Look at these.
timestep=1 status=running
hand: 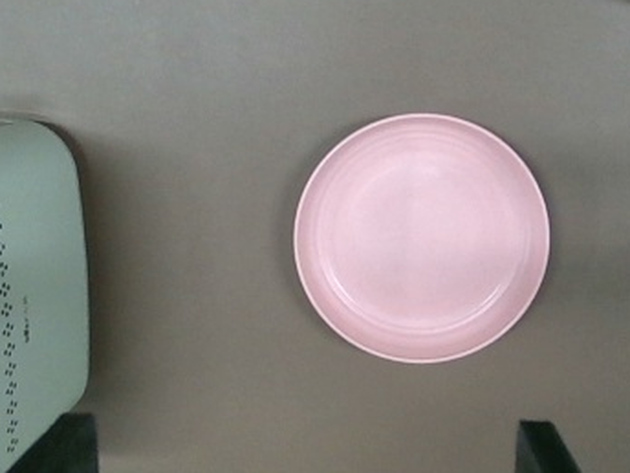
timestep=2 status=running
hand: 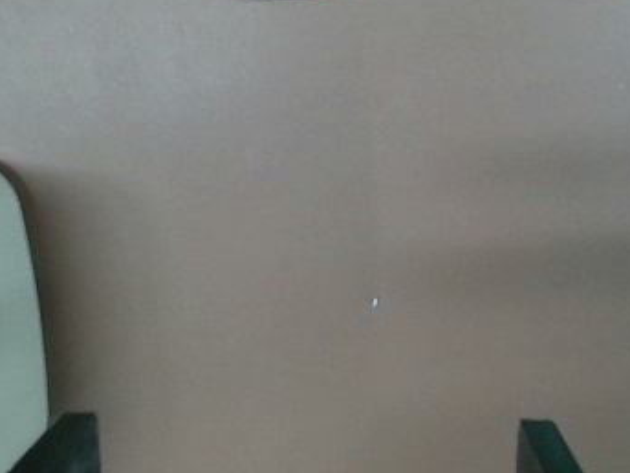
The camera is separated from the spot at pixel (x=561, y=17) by 21 inches.
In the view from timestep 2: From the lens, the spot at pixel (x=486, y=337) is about 23 inches away.
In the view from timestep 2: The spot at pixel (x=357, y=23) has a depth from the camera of 21 inches.
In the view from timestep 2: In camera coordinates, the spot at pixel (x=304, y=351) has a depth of 23 inches.
